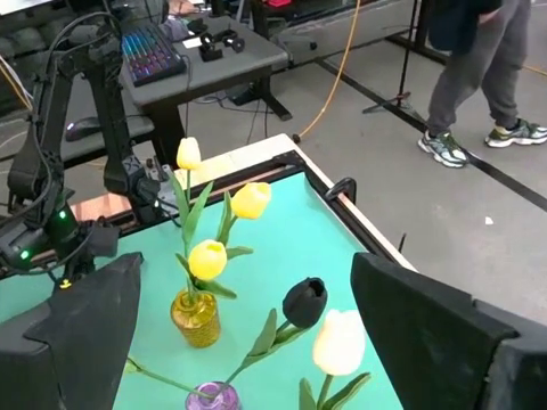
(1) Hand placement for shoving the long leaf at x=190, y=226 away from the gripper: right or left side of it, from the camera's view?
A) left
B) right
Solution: B
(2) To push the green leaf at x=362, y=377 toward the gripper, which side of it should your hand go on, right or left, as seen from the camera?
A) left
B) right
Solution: B
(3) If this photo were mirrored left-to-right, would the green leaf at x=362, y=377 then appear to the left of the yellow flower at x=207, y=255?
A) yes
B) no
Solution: A
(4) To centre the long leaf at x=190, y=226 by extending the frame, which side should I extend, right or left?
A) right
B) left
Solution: B
